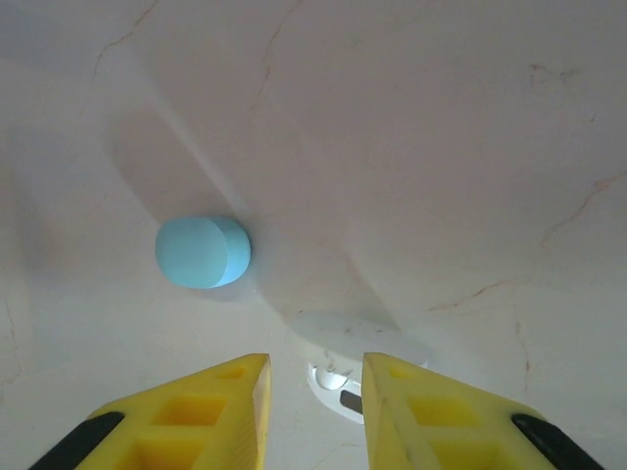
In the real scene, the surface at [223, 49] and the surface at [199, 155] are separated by 64 mm, point to point.
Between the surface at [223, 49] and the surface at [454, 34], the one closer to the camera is the surface at [454, 34].
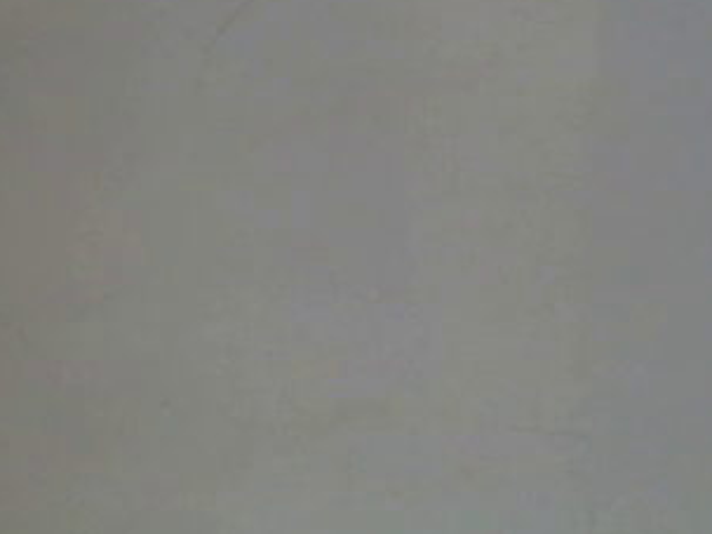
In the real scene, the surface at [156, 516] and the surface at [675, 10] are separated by 190 mm, point to point.
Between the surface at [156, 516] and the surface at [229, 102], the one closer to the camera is the surface at [156, 516].
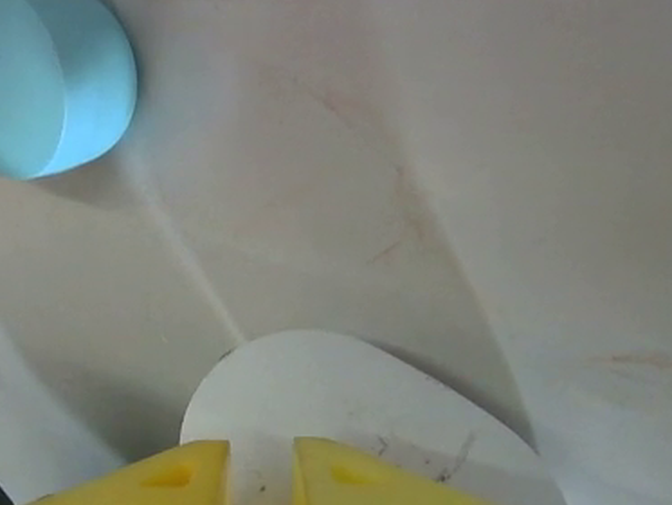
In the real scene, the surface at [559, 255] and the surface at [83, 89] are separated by 89 mm, point to point.
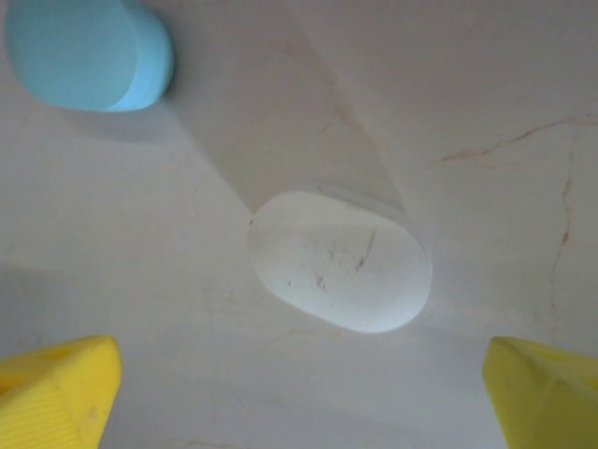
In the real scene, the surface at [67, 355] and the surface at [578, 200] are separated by 142 mm, point to point.
